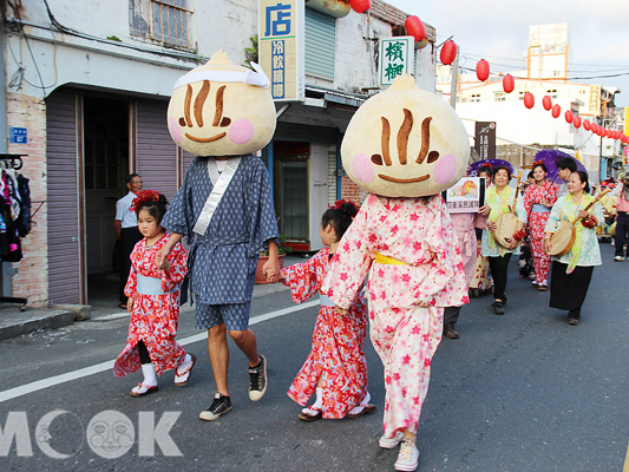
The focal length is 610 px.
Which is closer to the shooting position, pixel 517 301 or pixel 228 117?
pixel 228 117

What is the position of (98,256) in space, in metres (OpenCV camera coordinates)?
(-3.74, 0.36, 10.58)

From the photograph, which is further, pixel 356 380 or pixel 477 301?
pixel 477 301

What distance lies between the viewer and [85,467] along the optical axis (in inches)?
127

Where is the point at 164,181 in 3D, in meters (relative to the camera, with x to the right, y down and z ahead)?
(-2.21, -0.81, 9.01)

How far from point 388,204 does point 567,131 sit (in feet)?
149

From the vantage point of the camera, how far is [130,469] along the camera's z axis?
3.23 meters

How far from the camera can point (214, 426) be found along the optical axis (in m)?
3.78

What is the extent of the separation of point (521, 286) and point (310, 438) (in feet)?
21.6

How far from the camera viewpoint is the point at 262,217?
390 cm

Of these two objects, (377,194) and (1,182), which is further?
(1,182)

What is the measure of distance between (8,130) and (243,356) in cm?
386

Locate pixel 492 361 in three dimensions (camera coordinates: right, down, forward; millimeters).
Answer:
(1545, 1089, 5288)

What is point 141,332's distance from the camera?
429 centimetres

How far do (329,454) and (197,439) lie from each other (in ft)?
2.61

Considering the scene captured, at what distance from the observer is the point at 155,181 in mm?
8854

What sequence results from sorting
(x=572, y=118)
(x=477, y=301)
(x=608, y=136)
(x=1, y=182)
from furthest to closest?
(x=608, y=136) > (x=572, y=118) > (x=477, y=301) > (x=1, y=182)

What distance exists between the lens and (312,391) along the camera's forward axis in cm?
388

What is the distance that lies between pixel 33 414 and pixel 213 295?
142 cm

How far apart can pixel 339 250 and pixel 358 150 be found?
610 millimetres

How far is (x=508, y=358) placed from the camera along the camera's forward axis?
5401 millimetres

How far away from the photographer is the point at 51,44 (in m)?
7.10

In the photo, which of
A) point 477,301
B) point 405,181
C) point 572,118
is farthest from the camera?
point 572,118
